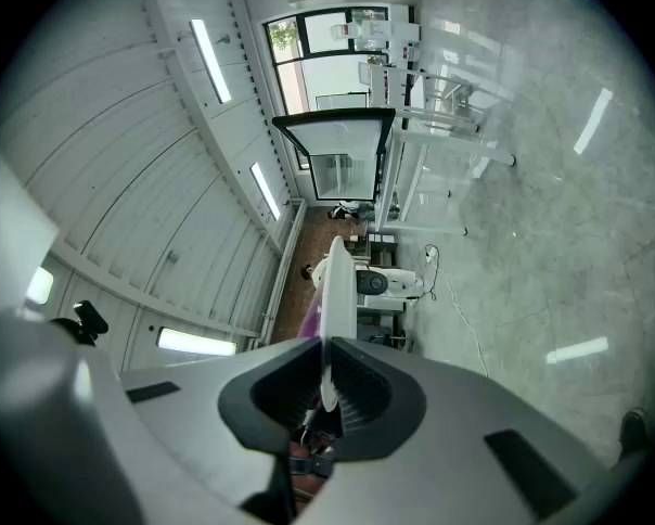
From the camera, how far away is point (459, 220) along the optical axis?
1223 millimetres

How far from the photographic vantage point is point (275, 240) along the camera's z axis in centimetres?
356.8

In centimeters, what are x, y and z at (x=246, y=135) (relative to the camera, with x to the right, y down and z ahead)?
(-146.1, -228.6, 232.5)

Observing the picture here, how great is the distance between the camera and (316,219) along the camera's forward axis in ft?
15.234

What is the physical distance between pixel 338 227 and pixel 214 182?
3121mm

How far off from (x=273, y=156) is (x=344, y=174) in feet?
10.260

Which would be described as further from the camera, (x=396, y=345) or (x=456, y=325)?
(x=396, y=345)

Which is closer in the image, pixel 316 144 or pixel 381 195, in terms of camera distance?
pixel 316 144

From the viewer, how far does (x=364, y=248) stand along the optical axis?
3812 mm

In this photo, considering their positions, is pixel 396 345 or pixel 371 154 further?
pixel 396 345

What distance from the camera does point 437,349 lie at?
1.387 meters

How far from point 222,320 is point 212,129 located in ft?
8.963

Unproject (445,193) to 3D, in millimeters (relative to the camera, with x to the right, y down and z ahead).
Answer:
(1204, -708, 1383)

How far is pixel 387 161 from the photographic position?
810mm

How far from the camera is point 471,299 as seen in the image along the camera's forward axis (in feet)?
3.315

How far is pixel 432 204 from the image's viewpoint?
1770mm

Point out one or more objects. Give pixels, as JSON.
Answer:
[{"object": "plate", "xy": [333, 303]}]

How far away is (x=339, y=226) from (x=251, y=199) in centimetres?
246.3
